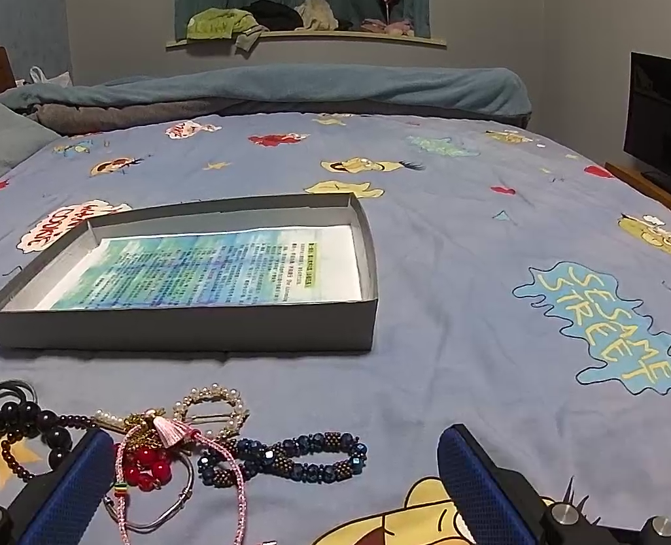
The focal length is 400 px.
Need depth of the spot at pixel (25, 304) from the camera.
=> About 27.6 cm
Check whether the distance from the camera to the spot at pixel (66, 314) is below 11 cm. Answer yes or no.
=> No
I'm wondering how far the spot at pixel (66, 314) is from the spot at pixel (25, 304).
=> About 11.1 cm
